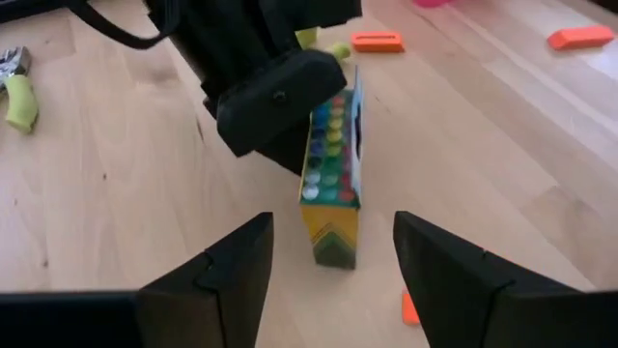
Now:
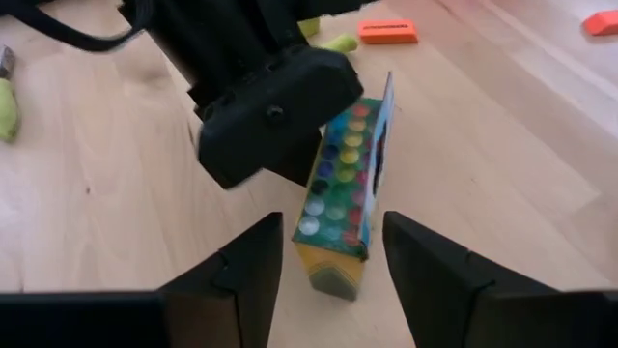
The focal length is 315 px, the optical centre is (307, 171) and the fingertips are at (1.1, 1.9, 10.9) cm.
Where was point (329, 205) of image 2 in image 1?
[324, 174]
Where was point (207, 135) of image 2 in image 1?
[226, 112]
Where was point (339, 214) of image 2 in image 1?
[333, 179]
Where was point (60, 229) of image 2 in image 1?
[80, 211]
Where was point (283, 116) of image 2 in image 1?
[285, 98]
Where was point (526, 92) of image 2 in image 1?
[498, 97]
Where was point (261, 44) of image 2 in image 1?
[264, 49]
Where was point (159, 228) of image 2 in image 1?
[172, 210]
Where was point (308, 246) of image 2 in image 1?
[311, 206]
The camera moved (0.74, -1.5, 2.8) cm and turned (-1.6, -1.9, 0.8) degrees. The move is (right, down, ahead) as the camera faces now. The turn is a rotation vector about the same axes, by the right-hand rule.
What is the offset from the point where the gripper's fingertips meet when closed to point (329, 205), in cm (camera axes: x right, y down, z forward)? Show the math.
Match in image 1: (324, 174)
Lens distortion: small
With the camera's turn undone = (324, 174) rotated by (1.6, 1.9, -0.8) degrees = (334, 165)
Parallax in y = 165 − 205 = -40 px
Pixels from centre = 165 − 171 = -6 px
Depth = (focal length × move down − pixels from centre × move ahead) ÷ parallax = (315 × (-1.5) − (-6) × 2.8) ÷ (-40) = (-472.5 − (-16.8)) ÷ (-40) = -455.7 ÷ (-40) = 11.4 cm
Right of the camera = (x − centre x) × depth ÷ focal length = (329 − 307) × 11.4 ÷ 315 = 0.8 cm
Down from the camera = (y − centre y) × depth ÷ focal length = (205 − 171) × 11.4 ÷ 315 = 1.2 cm
Offset = (right, down, depth) − fingertips = (0.8, 1.2, 11.4) − (1.1, 1.9, 10.9) = (-0.3, -0.7, 0.5) cm
Between the fingers? maybe
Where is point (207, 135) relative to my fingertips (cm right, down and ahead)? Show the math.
Match in image 1: (226, 112)
Lens distortion: small
With the camera's turn undone = (226, 112) rotated by (1.6, 1.9, -0.8) degrees = (236, 104)
Parallax in y = 104 − 135 = -31 px
Pixels from centre = 104 − 171 = -67 px
Depth = (focal length × move down − pixels from centre × move ahead) ÷ parallax = (315 × (-1.5) − (-67) × 2.8) ÷ (-31) = (-472.5 − (-187.6)) ÷ (-31) = -284.9 ÷ (-31) = 9.2 cm
Right of the camera = (x − centre x) × depth ÷ focal length = (207 − 307) × 9.2 ÷ 315 = -2.9 cm
Down from the camera = (y − centre y) × depth ÷ focal length = (135 − 171) × 9.2 ÷ 315 = -1.1 cm
Offset = (right, down, depth) − fingertips = (-2.9, -1.1, 9.2) − (1.1, 1.9, 10.9) = (-4.0, -3.0, -1.7) cm
Between the fingers? no
